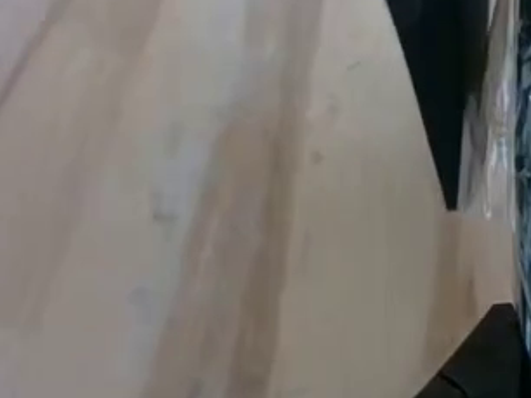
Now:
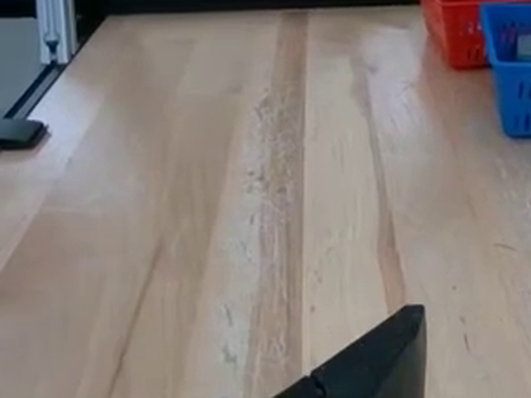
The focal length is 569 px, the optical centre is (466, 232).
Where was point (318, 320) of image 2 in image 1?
[322, 177]
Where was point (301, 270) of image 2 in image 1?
[306, 84]
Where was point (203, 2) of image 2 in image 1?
out of view
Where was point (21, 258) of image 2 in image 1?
out of view
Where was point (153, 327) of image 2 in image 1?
[40, 119]
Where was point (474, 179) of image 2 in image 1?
out of view
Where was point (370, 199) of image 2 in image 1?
out of view
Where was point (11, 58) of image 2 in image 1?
out of view
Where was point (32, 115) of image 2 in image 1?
out of view
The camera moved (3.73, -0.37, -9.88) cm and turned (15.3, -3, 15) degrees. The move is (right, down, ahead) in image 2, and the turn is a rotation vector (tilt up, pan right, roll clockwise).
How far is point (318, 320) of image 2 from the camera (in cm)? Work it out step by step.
In image 1: (322, 177)
Lens distortion: small
Corrected for the turn = (322, 177) rotated by (-15.3, 3, -15) degrees = (361, 364)
Parallax in y = 364 - 320 = 44 px
Pixels from centre = 364 - 232 = 132 px
Depth = (focal length · move down - pixels from centre · move ahead) / parallax = (569 · (-0.37) - 132 · (-9.88)) / 44 = (-210.53 - (-1304.16)) / 44 = 1093.63 / 44 = 24.9 cm
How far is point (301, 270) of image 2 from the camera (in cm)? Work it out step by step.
In image 1: (306, 84)
Lens distortion: small
Corrected for the turn = (306, 84) rotated by (-15.3, 3, -15) degrees = (329, 279)
Parallax in x = 329 - 301 = 28 px
Pixels from centre = 329 - 466 = -137 px
Depth = (focal length · move right - pixels from centre · move ahead) / parallax = (569 · 3.73 - (-137) · (-9.88)) / 28 = (2122.37 - 1353.56) / 28 = 768.81 / 28 = 27.5 cm
